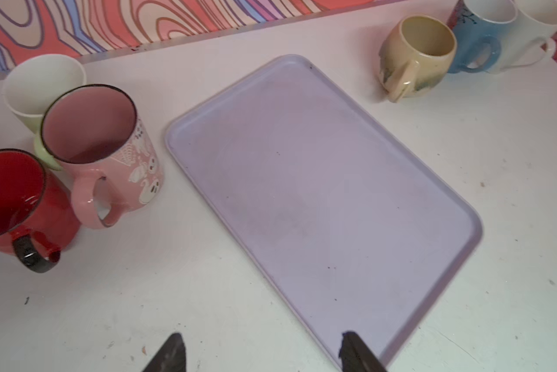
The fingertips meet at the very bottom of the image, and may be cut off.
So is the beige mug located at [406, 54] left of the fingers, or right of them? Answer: right
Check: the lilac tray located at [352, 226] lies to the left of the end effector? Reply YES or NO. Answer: NO
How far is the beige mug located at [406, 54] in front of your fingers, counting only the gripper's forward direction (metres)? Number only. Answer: 0.377
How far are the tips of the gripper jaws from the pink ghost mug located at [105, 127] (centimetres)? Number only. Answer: 31.7
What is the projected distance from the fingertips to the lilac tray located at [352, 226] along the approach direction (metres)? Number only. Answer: 0.250
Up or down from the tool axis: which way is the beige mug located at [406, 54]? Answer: up
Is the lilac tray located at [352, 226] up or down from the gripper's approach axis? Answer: down
